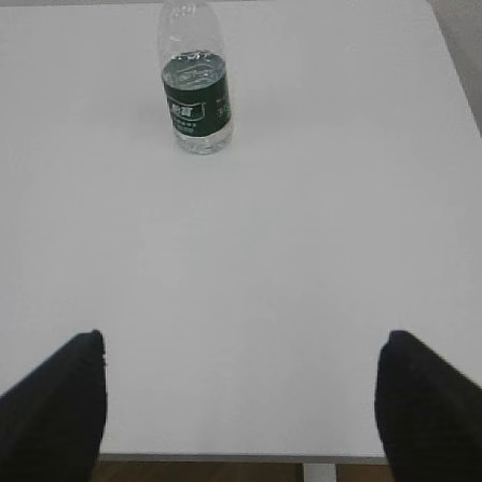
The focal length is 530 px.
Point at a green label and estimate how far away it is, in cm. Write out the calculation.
Pixel: (201, 112)
Edge pixels: (169, 111), (229, 103)
Size in pixels = √((229 − 169)² + (111 − 103)²) = 61 px
True size ≈ 5.5 cm
Distance = focal length × true size ÷ size in pixels = 530 × 5.5 ÷ 61 = 47.8 cm
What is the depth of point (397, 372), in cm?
10.5
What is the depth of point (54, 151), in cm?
52.3
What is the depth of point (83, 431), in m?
0.104
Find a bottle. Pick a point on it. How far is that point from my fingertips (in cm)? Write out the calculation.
Where the fingertips would meet: at (237, 349), depth ≈ 12.1 cm
Bottle: at (191, 43), depth ≈ 43.7 cm
Forward = object depth − fingertip depth = 43.7 − 12.1 = 31.6 cm
Right of the fingertips ≈ -4.1 cm
Down from the fingertips ≈ -18.6 cm
Straight-line distance = √(forward² + right² + down²) = √(31.6² + (-4.1)² + (-18.6)²) = 36.9 cm
